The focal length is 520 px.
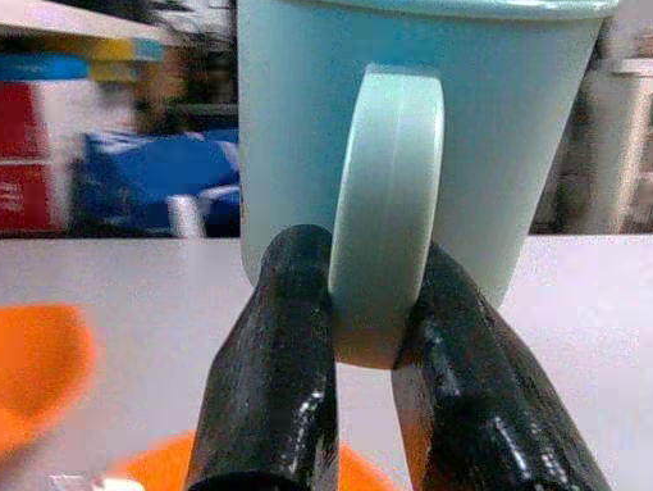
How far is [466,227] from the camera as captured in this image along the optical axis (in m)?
0.108

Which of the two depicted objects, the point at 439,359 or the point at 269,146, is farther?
the point at 269,146

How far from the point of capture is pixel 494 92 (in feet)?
0.293

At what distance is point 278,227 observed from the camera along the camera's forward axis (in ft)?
0.375

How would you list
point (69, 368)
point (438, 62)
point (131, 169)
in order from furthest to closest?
point (131, 169) → point (69, 368) → point (438, 62)

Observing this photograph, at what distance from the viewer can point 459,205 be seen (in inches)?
4.07

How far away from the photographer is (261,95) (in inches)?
4.15

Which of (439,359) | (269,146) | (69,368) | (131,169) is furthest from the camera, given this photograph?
(131,169)

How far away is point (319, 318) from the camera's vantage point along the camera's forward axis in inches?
2.62

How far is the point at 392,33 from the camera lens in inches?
3.23

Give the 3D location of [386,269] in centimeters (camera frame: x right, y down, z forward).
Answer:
(0.8, 0.3, 7.0)

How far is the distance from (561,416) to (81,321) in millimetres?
341

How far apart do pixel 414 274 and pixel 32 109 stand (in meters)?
0.758

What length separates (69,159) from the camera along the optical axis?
29.60 inches

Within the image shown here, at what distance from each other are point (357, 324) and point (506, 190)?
0.166 feet

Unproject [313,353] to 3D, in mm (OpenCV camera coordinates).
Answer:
(-2, 12, 61)

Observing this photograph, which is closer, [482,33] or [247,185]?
[482,33]

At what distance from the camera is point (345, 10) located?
0.083m

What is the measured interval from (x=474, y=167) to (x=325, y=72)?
1.30 inches

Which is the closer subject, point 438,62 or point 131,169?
point 438,62

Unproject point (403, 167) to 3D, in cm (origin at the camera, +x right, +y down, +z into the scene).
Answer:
(1.0, -1.0, 6.7)

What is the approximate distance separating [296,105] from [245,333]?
1.92 inches
